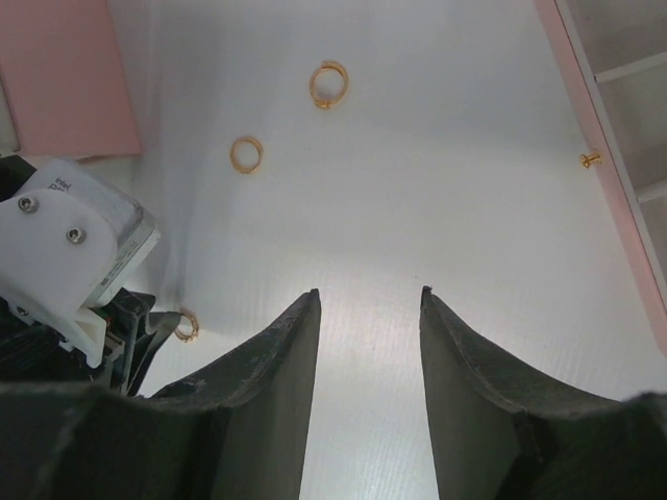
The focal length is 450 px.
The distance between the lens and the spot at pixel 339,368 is 29 centimeters.
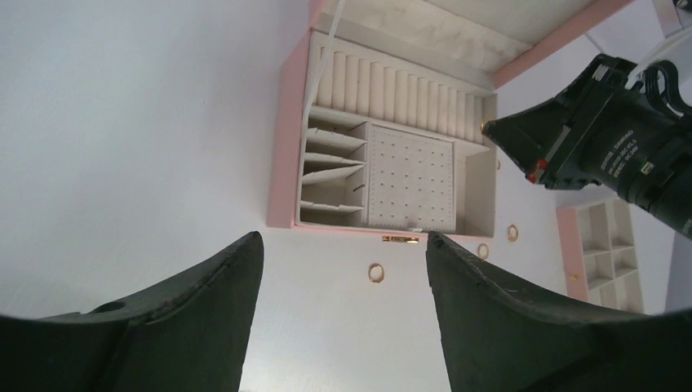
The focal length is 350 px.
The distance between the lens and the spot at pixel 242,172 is 34 centimeters.
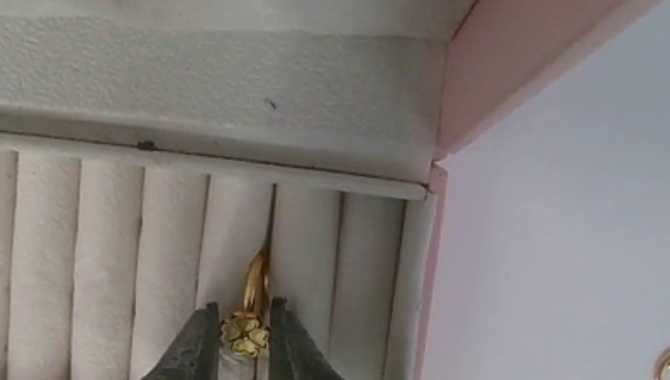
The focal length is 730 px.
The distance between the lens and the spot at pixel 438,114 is 13 centimeters.
